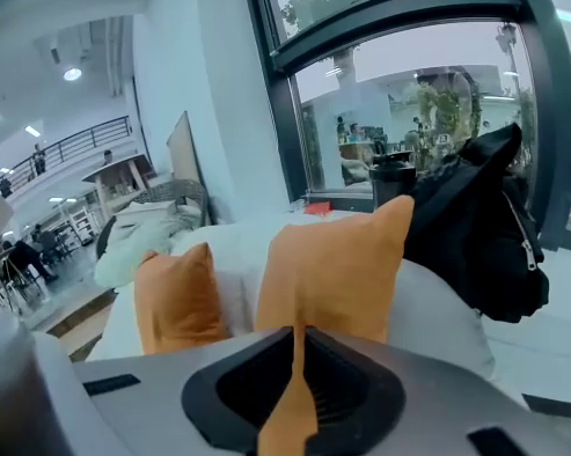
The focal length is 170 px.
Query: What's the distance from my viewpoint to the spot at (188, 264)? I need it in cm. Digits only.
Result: 23.2
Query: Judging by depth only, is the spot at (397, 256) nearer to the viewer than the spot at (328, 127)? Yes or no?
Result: Yes.
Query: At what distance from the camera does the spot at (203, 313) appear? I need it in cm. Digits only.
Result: 23.6
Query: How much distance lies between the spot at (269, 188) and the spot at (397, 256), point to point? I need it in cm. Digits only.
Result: 65.8
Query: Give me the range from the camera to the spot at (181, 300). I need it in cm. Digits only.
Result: 21.8
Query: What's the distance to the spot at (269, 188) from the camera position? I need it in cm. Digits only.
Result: 73.0
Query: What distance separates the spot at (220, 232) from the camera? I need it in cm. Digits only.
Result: 39.4
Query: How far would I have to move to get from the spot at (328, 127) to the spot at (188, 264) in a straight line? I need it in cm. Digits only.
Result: 71.4
